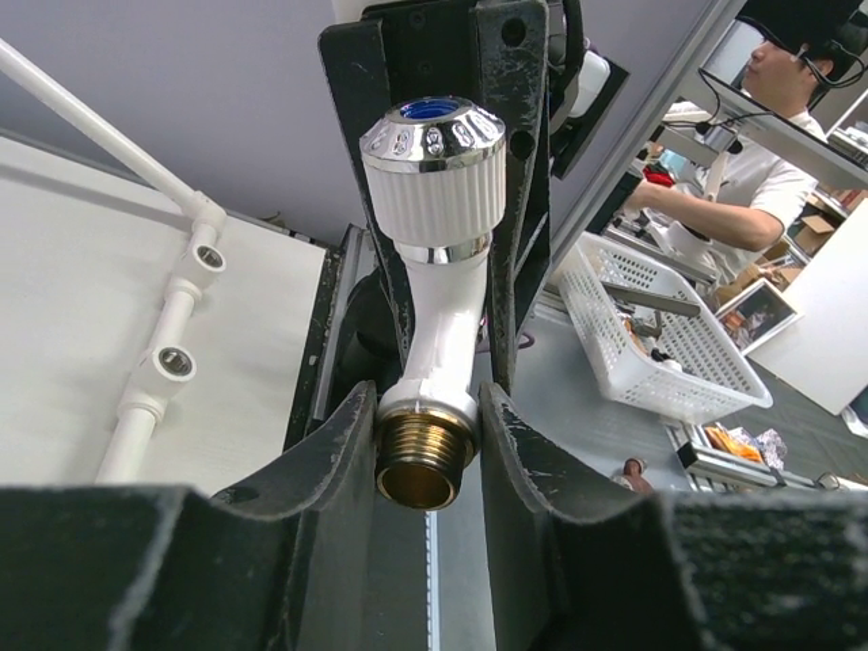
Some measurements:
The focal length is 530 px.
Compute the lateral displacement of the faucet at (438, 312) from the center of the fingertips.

0.2 centimetres to the right.

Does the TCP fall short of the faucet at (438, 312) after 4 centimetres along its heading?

Nope

